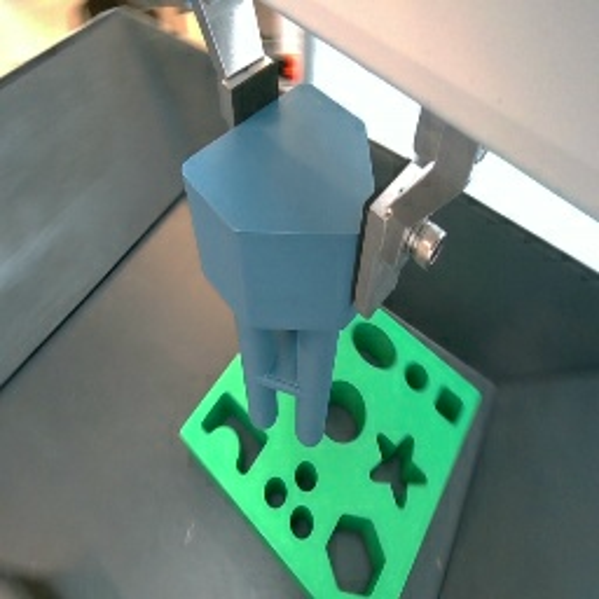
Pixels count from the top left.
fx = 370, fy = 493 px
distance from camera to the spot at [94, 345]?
46.2 cm
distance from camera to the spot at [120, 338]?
46.7 cm
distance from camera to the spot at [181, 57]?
51.4 cm
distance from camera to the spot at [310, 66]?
49.5 cm
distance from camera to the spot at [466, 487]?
40.2 cm
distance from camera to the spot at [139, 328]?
47.4 cm
